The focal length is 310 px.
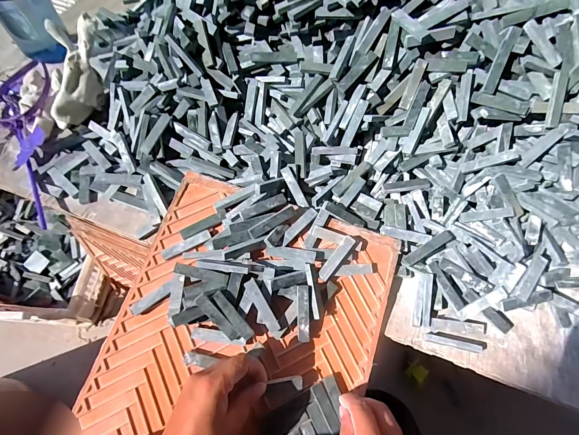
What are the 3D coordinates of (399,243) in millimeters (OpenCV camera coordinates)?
(141, 34, 401)

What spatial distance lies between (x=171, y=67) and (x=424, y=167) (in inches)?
14.76

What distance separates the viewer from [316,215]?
40.5cm

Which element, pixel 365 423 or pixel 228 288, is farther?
pixel 228 288

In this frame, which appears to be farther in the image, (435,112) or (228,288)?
(435,112)

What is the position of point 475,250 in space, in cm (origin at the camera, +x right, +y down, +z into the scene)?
(22.6, 4.0, 38.0)

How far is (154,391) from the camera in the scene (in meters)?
0.354

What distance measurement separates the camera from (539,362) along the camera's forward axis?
0.362 metres

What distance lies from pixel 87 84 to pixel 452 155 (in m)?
0.514

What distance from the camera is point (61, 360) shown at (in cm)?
78.0

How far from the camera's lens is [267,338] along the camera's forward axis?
37.2 cm

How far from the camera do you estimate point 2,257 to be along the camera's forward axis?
2.457 feet

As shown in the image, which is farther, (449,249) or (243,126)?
(243,126)

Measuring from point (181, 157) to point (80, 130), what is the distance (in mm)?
166

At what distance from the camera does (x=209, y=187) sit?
42.0cm

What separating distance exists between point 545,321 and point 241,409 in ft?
1.223

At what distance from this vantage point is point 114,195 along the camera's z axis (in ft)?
1.429

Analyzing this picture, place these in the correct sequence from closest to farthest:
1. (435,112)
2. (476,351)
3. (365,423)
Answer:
(365,423) < (476,351) < (435,112)

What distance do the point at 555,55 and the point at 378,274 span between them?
1.072 feet

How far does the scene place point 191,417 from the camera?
27.4cm

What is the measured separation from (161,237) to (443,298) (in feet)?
1.187

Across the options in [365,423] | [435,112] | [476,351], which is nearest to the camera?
[365,423]

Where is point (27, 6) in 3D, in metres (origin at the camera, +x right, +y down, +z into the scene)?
(-0.376, -0.303, 0.449)
